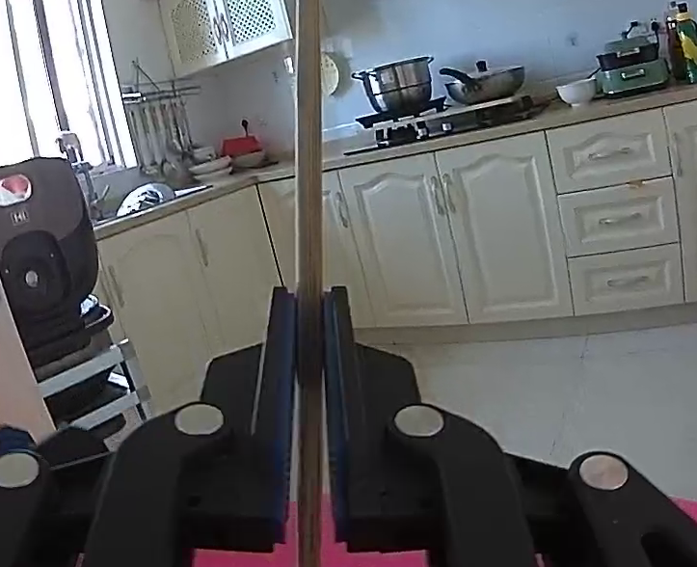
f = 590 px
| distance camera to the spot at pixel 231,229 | 228 cm |
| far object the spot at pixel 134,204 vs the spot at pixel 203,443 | The spot at pixel 134,204 |
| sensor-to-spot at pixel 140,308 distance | 187 cm |
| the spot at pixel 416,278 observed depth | 222 cm |
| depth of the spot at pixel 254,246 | 239 cm |
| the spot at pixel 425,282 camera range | 221 cm |
